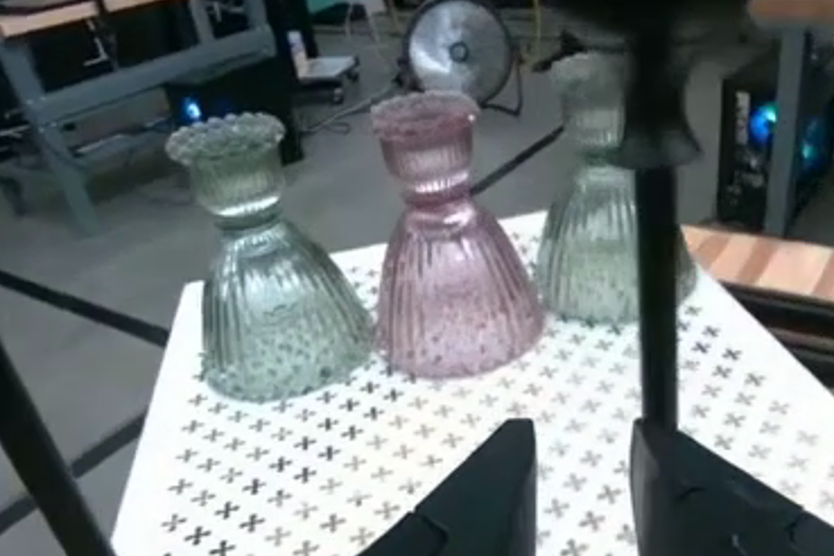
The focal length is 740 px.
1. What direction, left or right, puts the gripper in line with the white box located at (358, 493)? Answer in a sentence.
Measured against the claw, the white box located at (358, 493) lies left.
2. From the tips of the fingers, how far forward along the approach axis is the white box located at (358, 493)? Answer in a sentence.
Looking down the gripper's axis, the fingertips are behind the white box located at (358, 493) by 0.106m.
